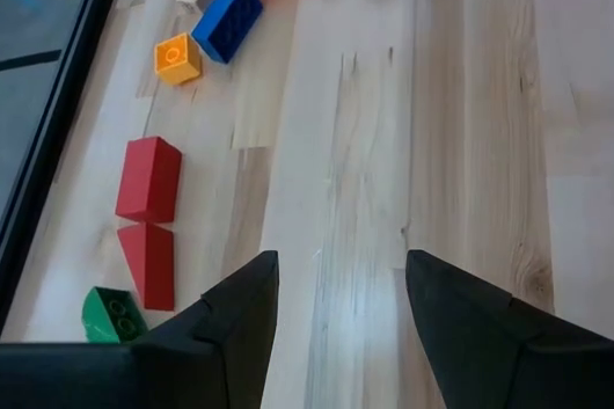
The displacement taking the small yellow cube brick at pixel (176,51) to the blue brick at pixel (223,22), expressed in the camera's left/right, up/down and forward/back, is 4.4 centimetres to the right, 1.7 centimetres up and 1.7 centimetres back.
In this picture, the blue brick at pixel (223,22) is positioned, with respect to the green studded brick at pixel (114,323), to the right.
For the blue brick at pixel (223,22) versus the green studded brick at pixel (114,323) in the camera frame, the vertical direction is up.
